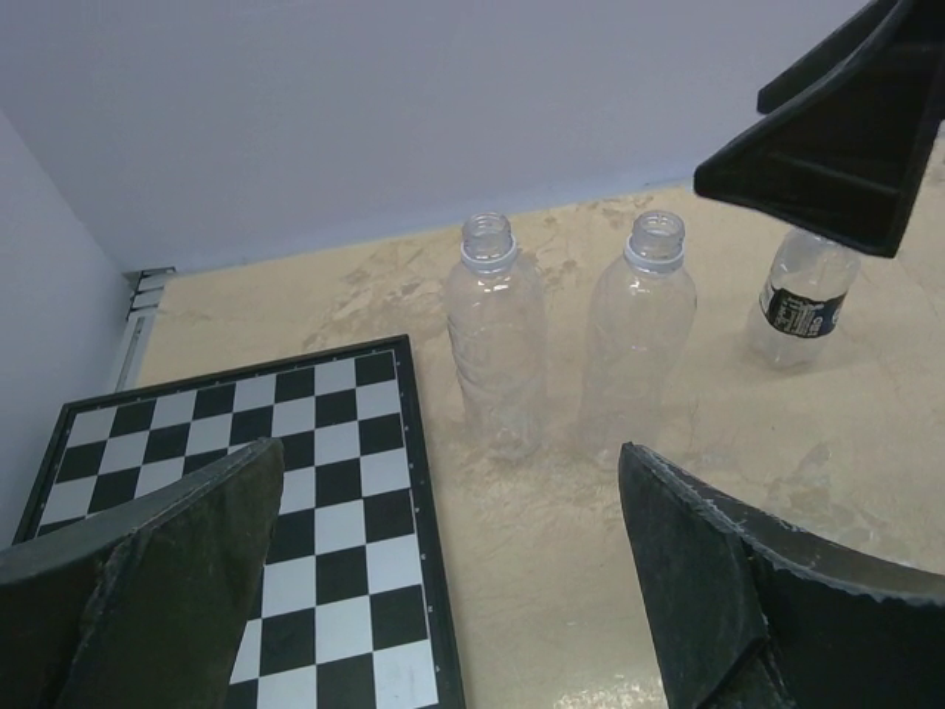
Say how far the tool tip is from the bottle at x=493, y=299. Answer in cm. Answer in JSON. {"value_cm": 19.6}
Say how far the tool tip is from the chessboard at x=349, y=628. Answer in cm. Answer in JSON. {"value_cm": 27.1}
